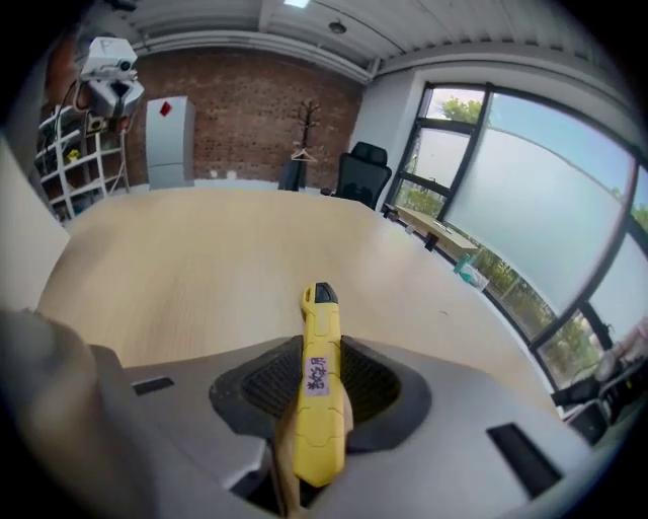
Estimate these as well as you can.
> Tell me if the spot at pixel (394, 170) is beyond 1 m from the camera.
yes
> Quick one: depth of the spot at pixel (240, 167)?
2.07 m
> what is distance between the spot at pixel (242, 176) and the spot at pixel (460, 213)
3.15 m
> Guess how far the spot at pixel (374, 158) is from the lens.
1.26 m
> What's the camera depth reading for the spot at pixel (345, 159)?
1.31 m
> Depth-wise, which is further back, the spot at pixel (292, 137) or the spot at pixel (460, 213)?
the spot at pixel (292, 137)
